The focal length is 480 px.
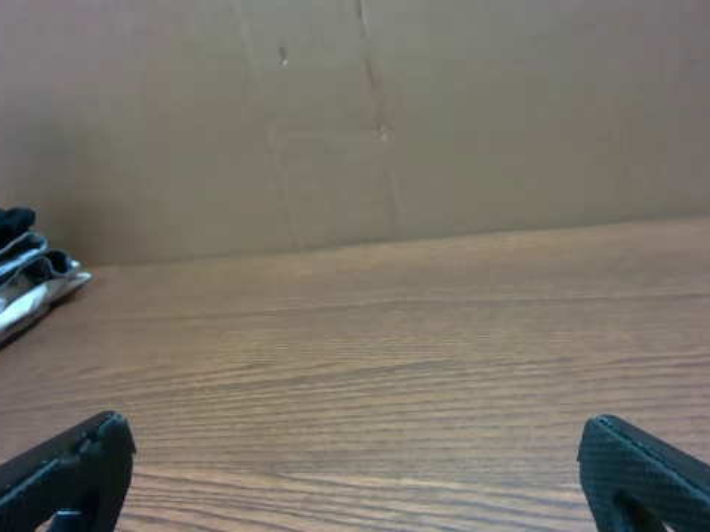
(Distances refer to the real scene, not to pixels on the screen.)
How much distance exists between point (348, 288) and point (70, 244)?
1.627 feet

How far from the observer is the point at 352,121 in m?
0.59

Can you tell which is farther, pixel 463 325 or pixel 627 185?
pixel 627 185

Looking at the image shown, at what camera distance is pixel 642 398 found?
12.97 inches

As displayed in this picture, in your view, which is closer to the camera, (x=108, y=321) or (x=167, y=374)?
(x=167, y=374)

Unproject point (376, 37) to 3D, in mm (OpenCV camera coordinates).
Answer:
(24, -262, 546)

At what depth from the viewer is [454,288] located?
509mm

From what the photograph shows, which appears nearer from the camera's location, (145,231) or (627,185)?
(627,185)

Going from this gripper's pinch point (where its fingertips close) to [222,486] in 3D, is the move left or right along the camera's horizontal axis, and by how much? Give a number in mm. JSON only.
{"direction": "left", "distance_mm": 90}

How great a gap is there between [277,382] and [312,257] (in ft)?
0.84

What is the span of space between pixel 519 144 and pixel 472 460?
15.57 inches

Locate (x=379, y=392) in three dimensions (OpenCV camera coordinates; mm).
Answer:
(19, 101, 385)

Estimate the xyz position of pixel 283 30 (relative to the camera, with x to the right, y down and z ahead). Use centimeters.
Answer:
(-8.4, -27.7, 56.0)

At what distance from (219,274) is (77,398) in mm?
249

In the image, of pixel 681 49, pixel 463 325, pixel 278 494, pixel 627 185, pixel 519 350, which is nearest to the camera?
pixel 278 494

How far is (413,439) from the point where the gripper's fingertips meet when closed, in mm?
258

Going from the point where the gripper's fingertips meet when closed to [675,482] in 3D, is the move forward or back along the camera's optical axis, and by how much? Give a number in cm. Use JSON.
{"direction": "back", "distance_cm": 2.7}

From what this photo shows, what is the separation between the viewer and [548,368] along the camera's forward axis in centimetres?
37.4

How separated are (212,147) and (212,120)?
35mm

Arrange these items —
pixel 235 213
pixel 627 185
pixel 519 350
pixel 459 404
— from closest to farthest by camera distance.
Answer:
1. pixel 459 404
2. pixel 519 350
3. pixel 627 185
4. pixel 235 213

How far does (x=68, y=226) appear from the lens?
745 mm

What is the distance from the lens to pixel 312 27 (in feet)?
1.81

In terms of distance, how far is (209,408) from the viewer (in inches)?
15.92

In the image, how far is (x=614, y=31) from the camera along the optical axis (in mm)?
503

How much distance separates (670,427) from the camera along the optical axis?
0.30m

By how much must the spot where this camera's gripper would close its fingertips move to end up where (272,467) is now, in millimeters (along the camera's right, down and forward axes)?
(-57, 106, 239)

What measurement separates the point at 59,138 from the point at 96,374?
0.38 meters
